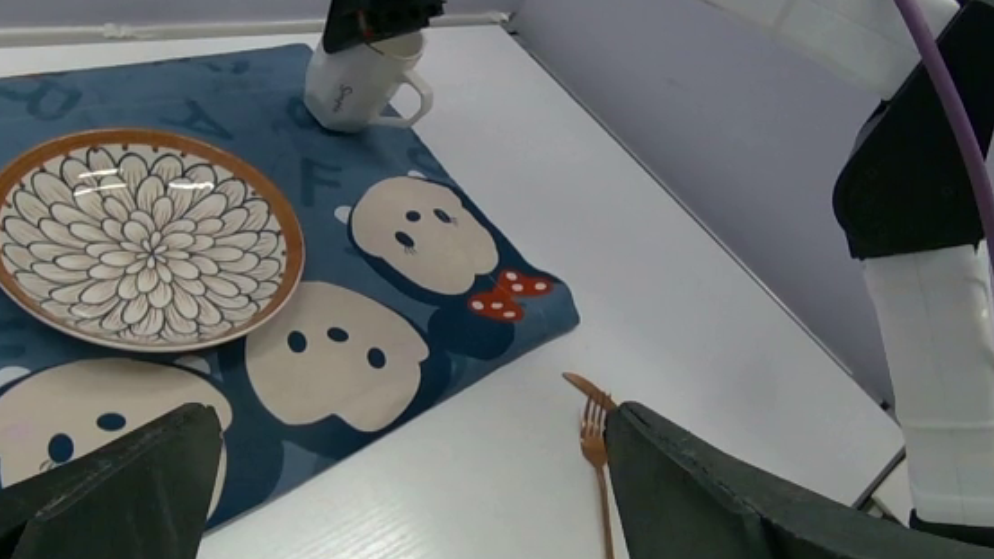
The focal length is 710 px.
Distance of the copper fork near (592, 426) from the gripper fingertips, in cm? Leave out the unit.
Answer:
43
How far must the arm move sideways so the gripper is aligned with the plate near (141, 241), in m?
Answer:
left by 0.20
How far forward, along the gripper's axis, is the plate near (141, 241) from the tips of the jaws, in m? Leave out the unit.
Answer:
0.28
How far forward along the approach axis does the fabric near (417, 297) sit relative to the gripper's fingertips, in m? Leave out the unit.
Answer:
0.30
